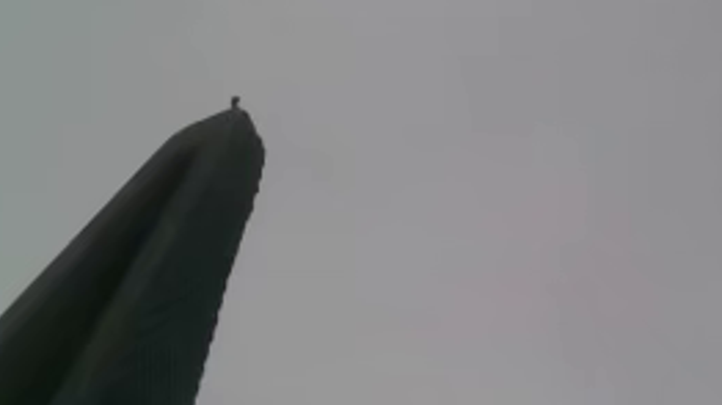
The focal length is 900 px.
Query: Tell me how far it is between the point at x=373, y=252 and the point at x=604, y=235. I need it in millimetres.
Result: 77
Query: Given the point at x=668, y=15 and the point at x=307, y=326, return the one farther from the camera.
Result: point at x=668, y=15
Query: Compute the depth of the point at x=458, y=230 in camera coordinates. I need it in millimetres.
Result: 298
